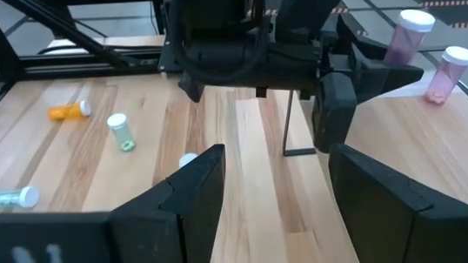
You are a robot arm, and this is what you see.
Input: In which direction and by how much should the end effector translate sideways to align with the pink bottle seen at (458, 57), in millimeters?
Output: right 197 millimeters
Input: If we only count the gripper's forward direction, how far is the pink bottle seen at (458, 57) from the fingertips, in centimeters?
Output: 18.5 centimeters
